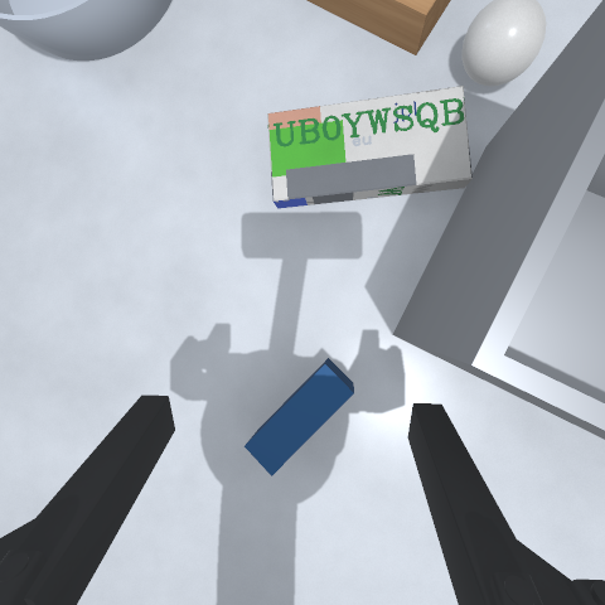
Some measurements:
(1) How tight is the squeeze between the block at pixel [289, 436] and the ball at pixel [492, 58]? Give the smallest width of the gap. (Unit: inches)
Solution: 7
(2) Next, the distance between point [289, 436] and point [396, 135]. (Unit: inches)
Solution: 7
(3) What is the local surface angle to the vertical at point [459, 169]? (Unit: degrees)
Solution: 90
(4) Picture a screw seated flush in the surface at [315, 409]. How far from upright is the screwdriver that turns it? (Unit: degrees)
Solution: 0
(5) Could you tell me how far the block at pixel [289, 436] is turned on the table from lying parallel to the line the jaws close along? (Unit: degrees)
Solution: 47
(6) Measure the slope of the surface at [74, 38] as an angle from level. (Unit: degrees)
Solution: 78
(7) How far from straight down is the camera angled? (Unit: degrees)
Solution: 8
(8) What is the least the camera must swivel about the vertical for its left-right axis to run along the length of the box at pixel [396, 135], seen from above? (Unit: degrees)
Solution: 4
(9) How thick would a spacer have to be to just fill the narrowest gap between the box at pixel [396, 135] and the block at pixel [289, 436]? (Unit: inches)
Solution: 4
